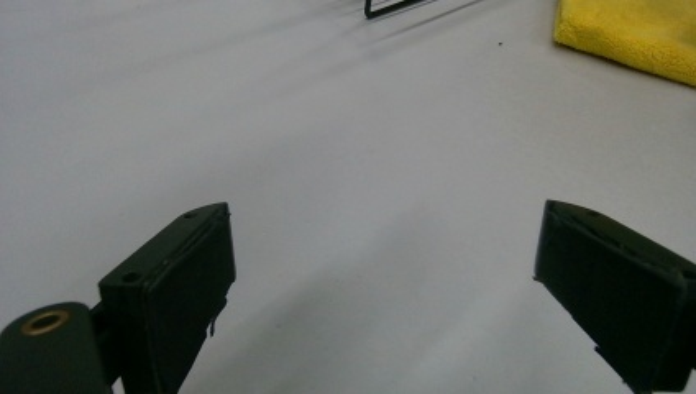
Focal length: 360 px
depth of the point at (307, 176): 17.3 centimeters
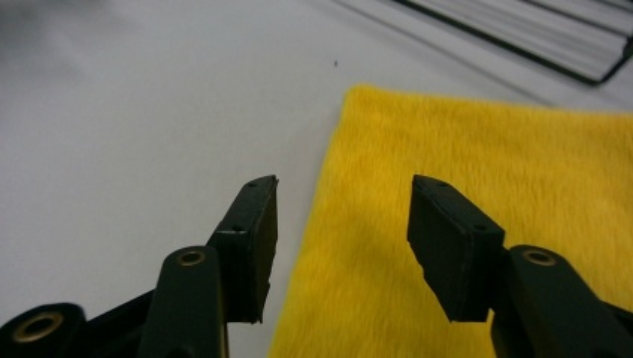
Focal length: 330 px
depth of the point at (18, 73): 24.6 centimeters
